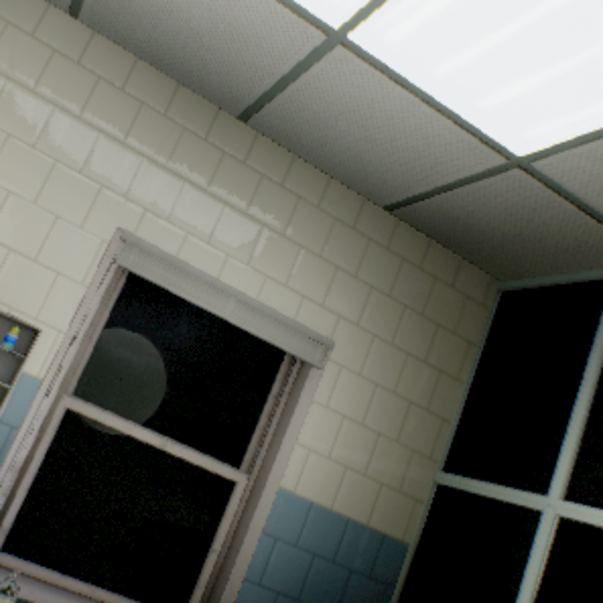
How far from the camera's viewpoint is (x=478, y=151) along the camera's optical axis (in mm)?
3093

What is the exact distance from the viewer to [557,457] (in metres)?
3.40

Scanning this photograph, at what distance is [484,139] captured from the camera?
3.02m

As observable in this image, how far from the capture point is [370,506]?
375 centimetres

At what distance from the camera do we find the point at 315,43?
108 inches

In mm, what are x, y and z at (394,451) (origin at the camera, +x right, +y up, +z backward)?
(503, -861, -3854)

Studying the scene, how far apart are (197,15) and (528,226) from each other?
6.42 ft

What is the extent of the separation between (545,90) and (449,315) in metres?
1.75

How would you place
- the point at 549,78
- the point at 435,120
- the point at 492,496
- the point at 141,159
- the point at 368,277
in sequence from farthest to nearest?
1. the point at 368,277
2. the point at 492,496
3. the point at 141,159
4. the point at 435,120
5. the point at 549,78

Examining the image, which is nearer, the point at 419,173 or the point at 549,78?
the point at 549,78

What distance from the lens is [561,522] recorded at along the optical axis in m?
3.22

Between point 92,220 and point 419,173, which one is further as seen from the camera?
point 419,173

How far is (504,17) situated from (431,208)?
1454 mm

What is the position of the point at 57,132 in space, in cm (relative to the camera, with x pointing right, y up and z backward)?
(-121, 83, -305)

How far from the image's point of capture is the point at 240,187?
3.52 metres

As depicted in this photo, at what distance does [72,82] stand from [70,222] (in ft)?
2.33

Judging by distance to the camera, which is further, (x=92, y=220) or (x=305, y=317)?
(x=305, y=317)

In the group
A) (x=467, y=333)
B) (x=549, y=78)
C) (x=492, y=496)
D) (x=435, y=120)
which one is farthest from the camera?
(x=467, y=333)

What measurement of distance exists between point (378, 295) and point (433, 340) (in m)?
0.45

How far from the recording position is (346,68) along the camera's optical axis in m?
2.83

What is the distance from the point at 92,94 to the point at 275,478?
7.21ft

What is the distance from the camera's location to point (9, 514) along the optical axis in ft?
9.51

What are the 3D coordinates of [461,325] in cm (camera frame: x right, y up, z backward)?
(93, -15, -416)
